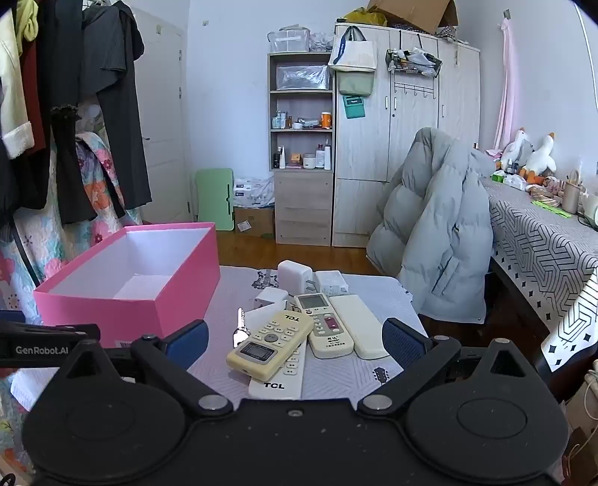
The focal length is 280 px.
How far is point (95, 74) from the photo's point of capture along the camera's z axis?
2.228 ft

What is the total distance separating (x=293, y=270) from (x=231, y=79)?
220.7cm

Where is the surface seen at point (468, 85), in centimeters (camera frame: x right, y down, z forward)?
(130.8, -130.8, 147.6)

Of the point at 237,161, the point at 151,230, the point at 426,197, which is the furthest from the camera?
the point at 237,161

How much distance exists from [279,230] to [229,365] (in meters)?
2.007

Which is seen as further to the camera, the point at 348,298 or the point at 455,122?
the point at 455,122

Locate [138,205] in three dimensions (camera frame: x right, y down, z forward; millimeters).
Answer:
(-630, -217, 982)

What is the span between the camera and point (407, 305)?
0.441 meters

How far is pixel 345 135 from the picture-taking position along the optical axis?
6.006ft

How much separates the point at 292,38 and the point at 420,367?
2262 mm

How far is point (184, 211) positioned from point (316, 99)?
59.86 inches

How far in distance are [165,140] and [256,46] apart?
1.084 m

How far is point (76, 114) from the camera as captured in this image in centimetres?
75.6

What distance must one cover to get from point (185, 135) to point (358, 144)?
1531 millimetres

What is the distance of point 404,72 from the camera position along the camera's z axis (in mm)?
1510

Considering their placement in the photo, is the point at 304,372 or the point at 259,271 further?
the point at 259,271

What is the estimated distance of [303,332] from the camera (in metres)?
0.330

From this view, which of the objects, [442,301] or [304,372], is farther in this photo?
[442,301]

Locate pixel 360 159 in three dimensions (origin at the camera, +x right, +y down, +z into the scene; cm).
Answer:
(47.9, -72.7, 189.5)

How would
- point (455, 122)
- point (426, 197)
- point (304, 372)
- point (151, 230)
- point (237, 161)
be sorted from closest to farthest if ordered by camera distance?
point (304, 372)
point (151, 230)
point (426, 197)
point (455, 122)
point (237, 161)

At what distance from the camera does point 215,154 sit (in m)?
2.309

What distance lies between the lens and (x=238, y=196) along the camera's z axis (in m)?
2.270

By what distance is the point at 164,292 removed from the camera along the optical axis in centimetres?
26.3
